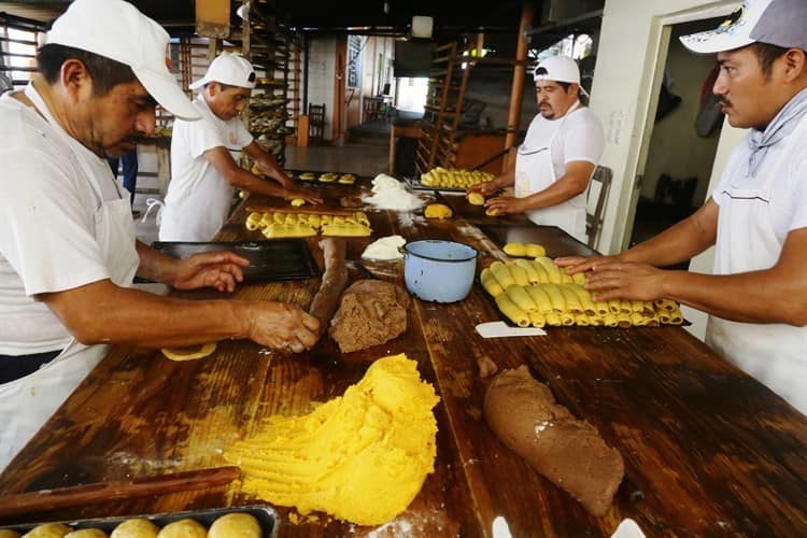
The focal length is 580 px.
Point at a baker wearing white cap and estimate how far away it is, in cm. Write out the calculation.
Pixel: (217, 156)
Opposite edges: (200, 240), (239, 57)
Apparent size = sqrt((239 - 200)^2 + (240 - 57)^2) = 187 px
True size: about 86.1 cm
Distance = focal length * true size / apparent size = 580 * 86.1 / 187 = 267.0 cm
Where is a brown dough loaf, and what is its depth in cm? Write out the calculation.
Pixel: (553, 439)
Opposite edges: (492, 381), (612, 495)
Apparent size = sqrt((612 - 492)^2 + (495 - 381)^2) = 166 px
True size: about 31.4 cm
Distance = focal length * true size / apparent size = 580 * 31.4 / 166 = 109.7 cm
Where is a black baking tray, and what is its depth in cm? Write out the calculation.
Pixel: (257, 256)
Opposite edges: (152, 243), (315, 265)
Apparent size = sqrt((315 - 152)^2 + (265 - 243)^2) = 164 px
True size: about 54.8 cm
Distance = focal length * true size / apparent size = 580 * 54.8 / 164 = 193.8 cm
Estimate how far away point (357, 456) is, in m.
1.051
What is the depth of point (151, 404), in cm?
119.2
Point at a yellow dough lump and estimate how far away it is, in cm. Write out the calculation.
Pixel: (349, 449)
Opposite edges: (245, 490), (433, 414)
Apparent size = sqrt((433 - 245)^2 + (490 - 414)^2) = 203 px
True size: about 37.4 cm
Distance = focal length * true size / apparent size = 580 * 37.4 / 203 = 106.9 cm
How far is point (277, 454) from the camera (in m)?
1.091
